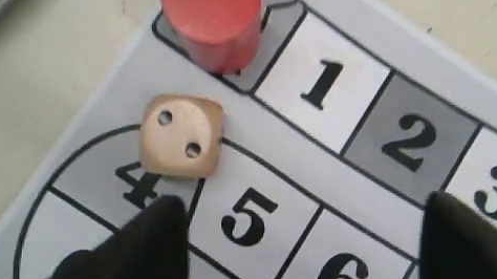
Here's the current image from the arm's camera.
To fit around the die at (180,129), the fingers should spread 3.0 cm.
